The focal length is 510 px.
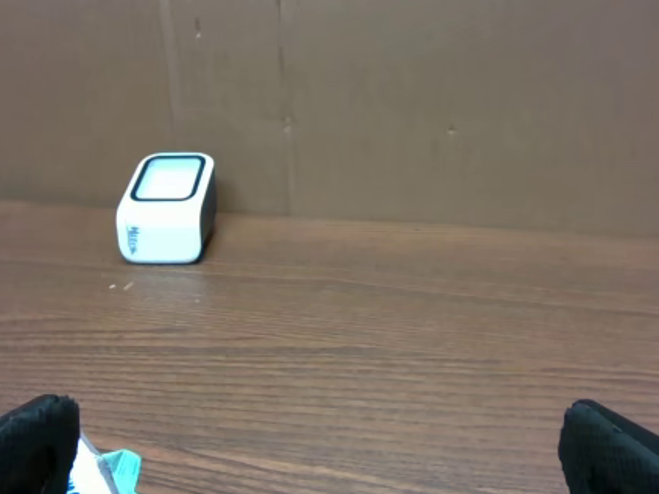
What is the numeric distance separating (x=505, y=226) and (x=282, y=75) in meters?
0.314

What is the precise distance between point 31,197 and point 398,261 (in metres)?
0.545

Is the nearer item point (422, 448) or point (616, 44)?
point (422, 448)

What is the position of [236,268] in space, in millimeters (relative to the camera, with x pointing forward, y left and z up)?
(525, 97, -22)

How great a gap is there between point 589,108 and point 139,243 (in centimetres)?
49.0

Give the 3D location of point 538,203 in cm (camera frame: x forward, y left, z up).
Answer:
(58.0, -23.8, 5.0)

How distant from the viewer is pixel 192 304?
1.533ft

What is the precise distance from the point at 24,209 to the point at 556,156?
0.684 metres

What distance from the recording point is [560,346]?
404 millimetres

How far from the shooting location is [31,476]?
0.269 feet

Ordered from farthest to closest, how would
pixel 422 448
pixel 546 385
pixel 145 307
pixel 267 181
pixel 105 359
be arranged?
pixel 267 181, pixel 145 307, pixel 105 359, pixel 546 385, pixel 422 448

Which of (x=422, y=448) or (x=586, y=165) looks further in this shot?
(x=586, y=165)

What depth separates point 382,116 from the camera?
1.880 ft

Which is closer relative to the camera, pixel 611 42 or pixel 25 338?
pixel 25 338

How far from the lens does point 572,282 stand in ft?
1.615

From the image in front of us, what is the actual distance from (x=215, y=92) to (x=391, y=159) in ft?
0.738

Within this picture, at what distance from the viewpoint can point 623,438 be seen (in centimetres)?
7.8

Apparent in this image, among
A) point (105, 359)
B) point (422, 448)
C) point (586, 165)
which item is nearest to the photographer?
point (422, 448)

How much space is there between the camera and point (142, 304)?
46.8 centimetres

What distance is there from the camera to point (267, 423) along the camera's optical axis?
336mm

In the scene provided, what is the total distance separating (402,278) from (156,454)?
0.917 ft

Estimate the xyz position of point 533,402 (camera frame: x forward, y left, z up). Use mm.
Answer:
(350, -140, -107)

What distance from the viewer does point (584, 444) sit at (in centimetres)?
8.8
